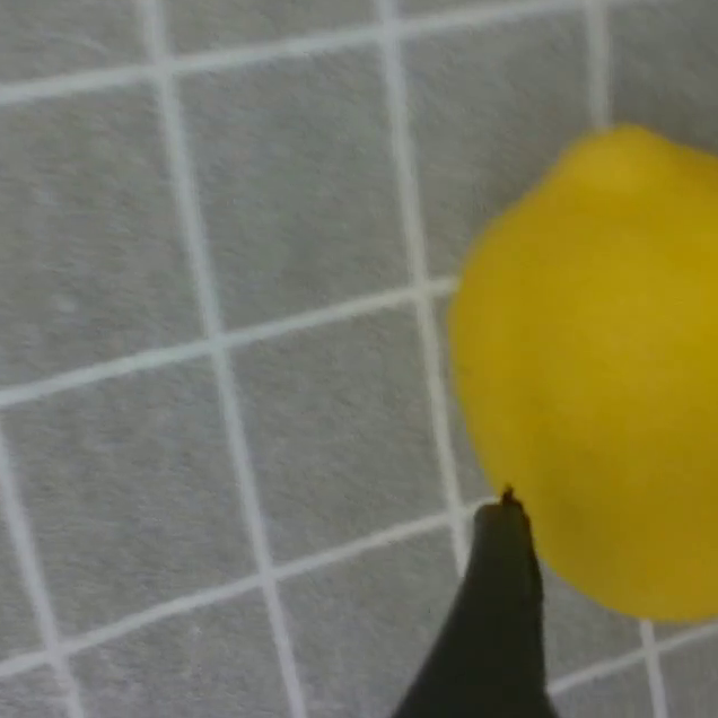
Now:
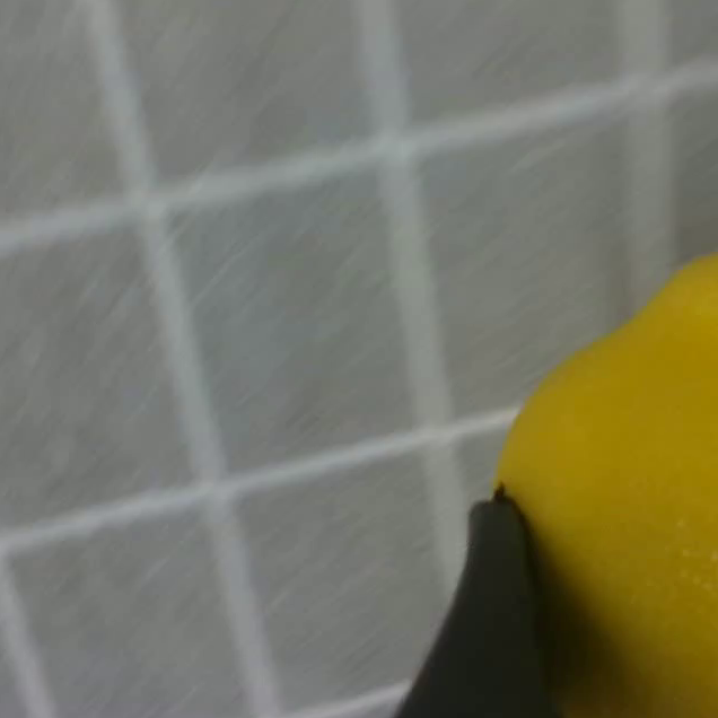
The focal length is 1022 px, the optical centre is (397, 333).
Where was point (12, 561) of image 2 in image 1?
[8, 418]
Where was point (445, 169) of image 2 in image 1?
[429, 49]
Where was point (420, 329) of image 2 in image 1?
[401, 198]
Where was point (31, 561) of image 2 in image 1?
[24, 422]
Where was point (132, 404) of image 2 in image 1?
[135, 262]
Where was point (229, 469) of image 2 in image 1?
[229, 324]
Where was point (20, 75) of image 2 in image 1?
out of view
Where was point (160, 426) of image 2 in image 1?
[161, 285]
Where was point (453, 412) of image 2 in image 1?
[426, 279]
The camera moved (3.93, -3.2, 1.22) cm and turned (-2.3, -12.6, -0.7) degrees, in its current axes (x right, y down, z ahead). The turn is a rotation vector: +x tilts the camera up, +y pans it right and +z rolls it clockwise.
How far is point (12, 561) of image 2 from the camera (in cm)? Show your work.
In image 1: (8, 418)
Lens distortion: small
Corrected for the turn = (8, 418) rotated by (2.3, 12.6, 0.7) degrees = (249, 370)
Disparity in x = 249 − 12 = 237 px
Pixels from centre = 249 − 397 = -148 px
Depth = (focal length × move right − pixels from centre × move ahead) ÷ disparity = (1022 × 3.93 − (-148) × 1.22) ÷ 237 = (4016.46 − (-180.56)) ÷ 237 = 4197.02 ÷ 237 = 17.7 cm
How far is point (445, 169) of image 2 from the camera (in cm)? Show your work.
In image 1: (429, 49)
Lens distortion: small
Corrected for the turn = (429, 49) rotated by (2.3, 12.6, 0.7) degrees = (665, -4)
Disparity in x = 665 − 445 = 220 px
Pixels from centre = 665 − 397 = 268 px
Depth = (focal length × move right − pixels from centre × move ahead) ÷ disparity = (1022 × 3.93 − 268 × 1.22) ÷ 220 = (4016.46 − 326.96) ÷ 220 = 3689.5 ÷ 220 = 16.8 cm
